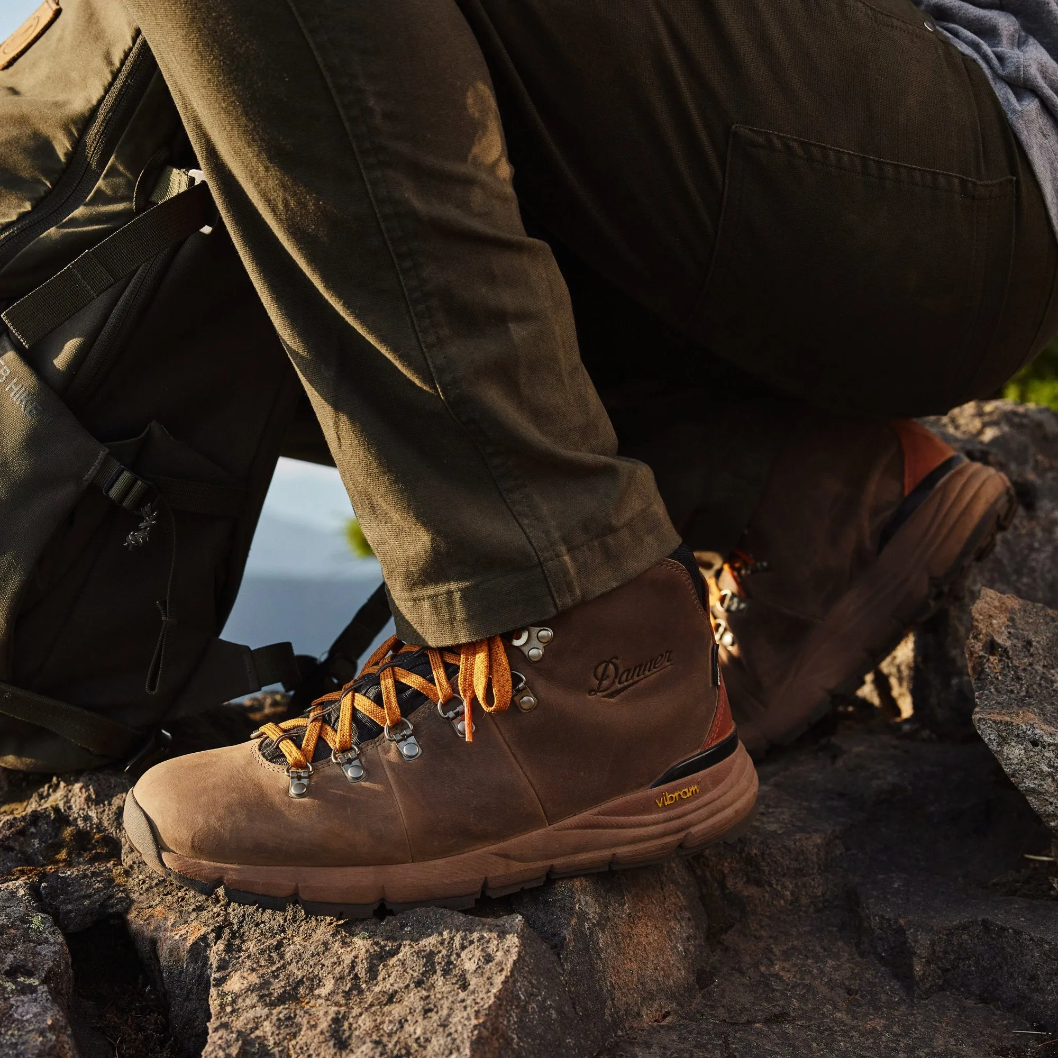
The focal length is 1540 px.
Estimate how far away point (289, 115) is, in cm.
64.2
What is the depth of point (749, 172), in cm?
76.0
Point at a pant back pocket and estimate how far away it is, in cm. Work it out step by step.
Pixel: (855, 275)
Edge pixels: (718, 243), (1001, 307)
Apparent size = √((1001 - 718)² + (307 - 243)²) = 290 px
Physical size ≈ 15.0 cm
Depth = focal length · physical size / apparent size = 1540 · 15.0 / 290 = 79.7 cm
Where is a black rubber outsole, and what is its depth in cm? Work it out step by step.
Pixel: (429, 903)
Edge pixels: (171, 878), (751, 823)
Apparent size = √((751 - 171)² + (878 - 823)²) = 583 px
Physical size ≈ 27.5 cm
Depth = focal length · physical size / apparent size = 1540 · 27.5 / 583 = 72.6 cm
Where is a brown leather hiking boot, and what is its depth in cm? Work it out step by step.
Pixel: (484, 790)
Edge pixels: (142, 849), (726, 701)
Apparent size = √((726 - 142)² + (849 - 701)²) = 602 px
Physical size ≈ 28.6 cm
Depth = focal length · physical size / apparent size = 1540 · 28.6 / 602 = 73.2 cm
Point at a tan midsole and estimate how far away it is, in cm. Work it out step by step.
Pixel: (521, 855)
Edge pixels: (170, 867), (754, 800)
Apparent size = √((754 - 170)² + (867 - 800)²) = 588 px
Physical size ≈ 28.1 cm
Depth = focal length · physical size / apparent size = 1540 · 28.1 / 588 = 73.6 cm
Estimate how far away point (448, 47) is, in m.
0.66
